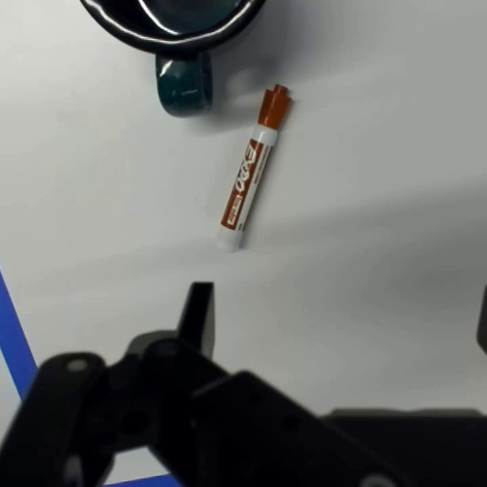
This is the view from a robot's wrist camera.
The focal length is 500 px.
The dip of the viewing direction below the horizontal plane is 72 deg.
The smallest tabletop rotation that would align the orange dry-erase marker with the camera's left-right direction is 71 deg.
